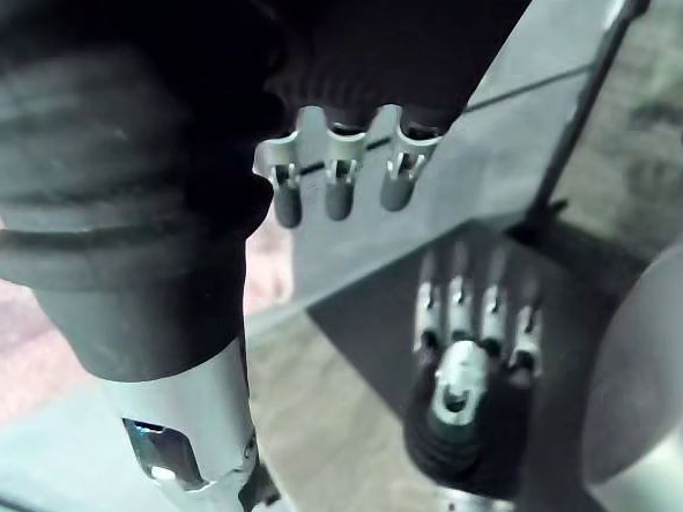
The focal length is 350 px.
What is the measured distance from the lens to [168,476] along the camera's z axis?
78 millimetres

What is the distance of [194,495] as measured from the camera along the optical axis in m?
0.08

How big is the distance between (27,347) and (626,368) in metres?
0.48

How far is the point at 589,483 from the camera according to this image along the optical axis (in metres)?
0.26

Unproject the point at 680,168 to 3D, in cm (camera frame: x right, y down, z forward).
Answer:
(56.3, -14.6, 59.4)

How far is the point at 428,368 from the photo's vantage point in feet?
0.76

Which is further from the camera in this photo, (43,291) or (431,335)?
(431,335)

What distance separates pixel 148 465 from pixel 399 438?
0.40 meters

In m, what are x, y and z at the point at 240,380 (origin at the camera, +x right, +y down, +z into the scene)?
(-0.024, 0.029, 0.081)

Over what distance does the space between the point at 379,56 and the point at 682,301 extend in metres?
0.30

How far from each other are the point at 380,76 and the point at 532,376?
0.775 ft

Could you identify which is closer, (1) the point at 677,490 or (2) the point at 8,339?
(1) the point at 677,490

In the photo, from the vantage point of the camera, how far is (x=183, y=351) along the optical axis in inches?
2.48

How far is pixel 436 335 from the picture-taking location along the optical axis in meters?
0.25

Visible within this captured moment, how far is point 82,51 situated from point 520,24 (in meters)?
0.61

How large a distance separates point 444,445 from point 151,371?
7.91 inches

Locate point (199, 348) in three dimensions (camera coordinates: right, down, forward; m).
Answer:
(-0.027, 0.017, 0.065)

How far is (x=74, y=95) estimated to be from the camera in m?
0.04

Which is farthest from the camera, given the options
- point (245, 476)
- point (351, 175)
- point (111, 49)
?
point (351, 175)

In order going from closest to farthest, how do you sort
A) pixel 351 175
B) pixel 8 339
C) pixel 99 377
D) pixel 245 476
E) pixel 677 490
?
pixel 99 377 < pixel 245 476 < pixel 351 175 < pixel 677 490 < pixel 8 339

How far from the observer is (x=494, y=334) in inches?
9.61

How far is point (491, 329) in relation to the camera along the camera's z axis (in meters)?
0.24

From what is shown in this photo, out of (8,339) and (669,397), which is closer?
(669,397)
